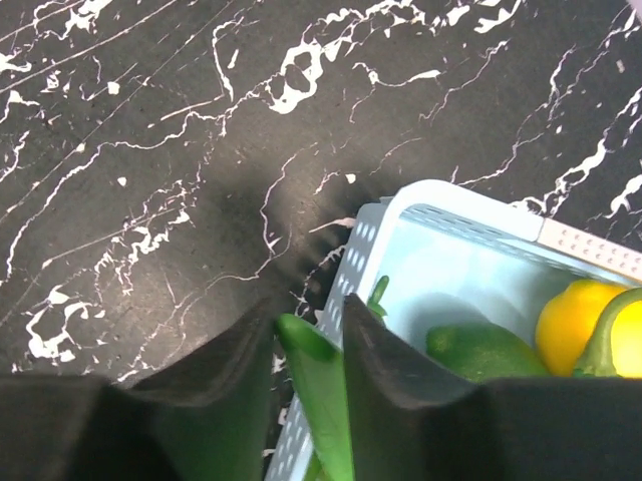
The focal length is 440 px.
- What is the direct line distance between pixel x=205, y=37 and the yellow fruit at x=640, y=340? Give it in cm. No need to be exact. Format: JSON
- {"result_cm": 28}
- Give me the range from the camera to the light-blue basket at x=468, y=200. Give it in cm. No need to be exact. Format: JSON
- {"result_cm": 18}
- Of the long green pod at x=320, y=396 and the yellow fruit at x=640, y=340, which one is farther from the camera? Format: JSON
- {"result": "yellow fruit"}
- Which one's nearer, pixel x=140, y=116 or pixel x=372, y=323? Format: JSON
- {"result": "pixel x=372, y=323"}
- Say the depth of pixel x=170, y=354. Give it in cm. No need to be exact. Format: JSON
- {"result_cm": 25}
